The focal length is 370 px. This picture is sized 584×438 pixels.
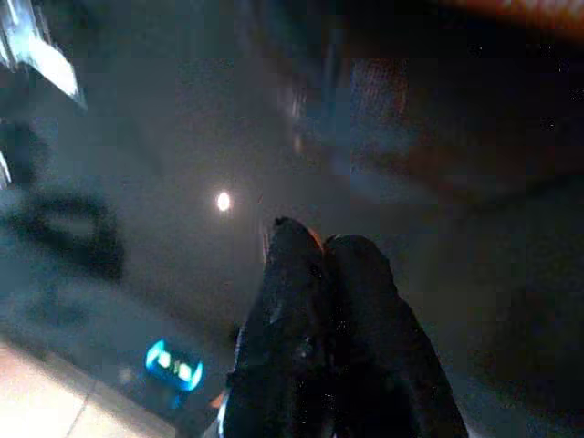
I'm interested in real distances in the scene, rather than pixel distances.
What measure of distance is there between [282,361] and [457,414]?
0.03 meters

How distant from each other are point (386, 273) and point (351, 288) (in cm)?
1.1

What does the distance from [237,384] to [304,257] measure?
0.03 metres

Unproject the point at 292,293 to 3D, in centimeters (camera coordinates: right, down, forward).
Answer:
(0.0, 1.4, 6.5)

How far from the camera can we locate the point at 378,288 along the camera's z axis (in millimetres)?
73

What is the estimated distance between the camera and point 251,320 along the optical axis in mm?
66

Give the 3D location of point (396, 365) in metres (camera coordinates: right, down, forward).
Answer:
(0.017, 0.025, 0.060)

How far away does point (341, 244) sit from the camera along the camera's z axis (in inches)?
3.46

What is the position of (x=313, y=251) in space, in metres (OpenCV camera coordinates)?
(0.005, 0.008, 0.080)

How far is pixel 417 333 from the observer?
67 mm

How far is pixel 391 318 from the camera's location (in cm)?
6.7

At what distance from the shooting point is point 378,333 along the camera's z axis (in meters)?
0.06

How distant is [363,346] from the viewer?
63 millimetres

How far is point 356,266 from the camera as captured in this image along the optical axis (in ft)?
0.26

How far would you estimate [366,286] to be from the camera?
73mm

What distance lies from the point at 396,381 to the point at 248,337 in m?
0.03
